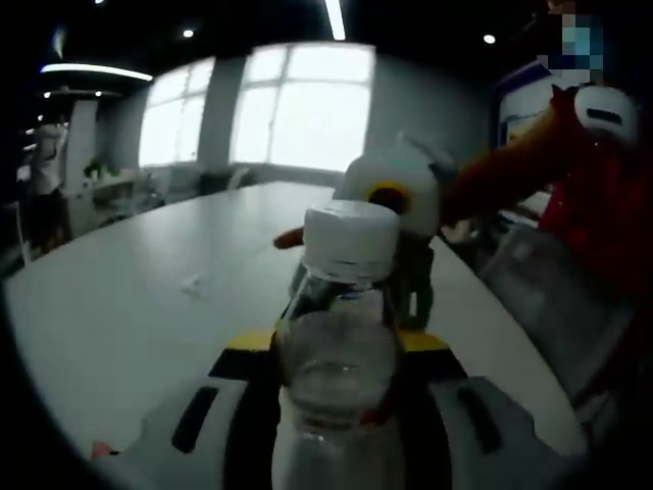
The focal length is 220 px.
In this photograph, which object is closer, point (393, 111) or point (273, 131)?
point (393, 111)

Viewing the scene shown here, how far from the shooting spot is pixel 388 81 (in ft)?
6.623

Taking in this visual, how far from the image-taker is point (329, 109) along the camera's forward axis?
7.452 feet

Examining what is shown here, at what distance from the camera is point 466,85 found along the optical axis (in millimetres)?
1826

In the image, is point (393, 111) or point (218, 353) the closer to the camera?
point (218, 353)

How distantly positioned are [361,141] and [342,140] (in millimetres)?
230

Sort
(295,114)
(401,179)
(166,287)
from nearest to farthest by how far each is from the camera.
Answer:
1. (401,179)
2. (166,287)
3. (295,114)

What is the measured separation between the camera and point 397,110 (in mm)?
2129

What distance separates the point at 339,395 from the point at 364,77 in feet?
9.420

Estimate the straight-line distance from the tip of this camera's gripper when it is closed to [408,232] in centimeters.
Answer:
7.5

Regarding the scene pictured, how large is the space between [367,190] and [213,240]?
500 millimetres

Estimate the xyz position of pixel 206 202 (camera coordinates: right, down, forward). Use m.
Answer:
(-0.614, -0.176, 0.895)

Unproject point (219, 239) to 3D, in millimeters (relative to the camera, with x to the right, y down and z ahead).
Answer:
(-302, -1, 511)

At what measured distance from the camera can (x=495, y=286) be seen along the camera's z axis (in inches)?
16.59

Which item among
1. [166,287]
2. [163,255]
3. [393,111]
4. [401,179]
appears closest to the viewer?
[401,179]

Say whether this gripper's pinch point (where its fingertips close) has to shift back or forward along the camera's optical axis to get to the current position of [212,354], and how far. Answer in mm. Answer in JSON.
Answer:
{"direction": "forward", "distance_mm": 68}

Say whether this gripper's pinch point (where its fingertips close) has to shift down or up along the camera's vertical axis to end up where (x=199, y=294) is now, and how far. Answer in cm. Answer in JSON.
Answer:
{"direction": "down", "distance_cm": 3.7}

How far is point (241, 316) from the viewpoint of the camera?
0.266 metres

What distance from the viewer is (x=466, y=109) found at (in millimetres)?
1948

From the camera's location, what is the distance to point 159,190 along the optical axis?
1.849 meters

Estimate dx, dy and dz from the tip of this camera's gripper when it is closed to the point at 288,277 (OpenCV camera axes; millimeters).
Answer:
(-85, 20, 271)

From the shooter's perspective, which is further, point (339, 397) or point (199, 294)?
point (199, 294)

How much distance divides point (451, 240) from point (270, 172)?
7.288ft

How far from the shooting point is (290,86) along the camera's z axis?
221.3cm

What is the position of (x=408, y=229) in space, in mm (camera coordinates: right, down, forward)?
(46, -7, 132)

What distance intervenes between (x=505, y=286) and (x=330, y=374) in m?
0.524

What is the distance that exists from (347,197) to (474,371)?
27.8cm
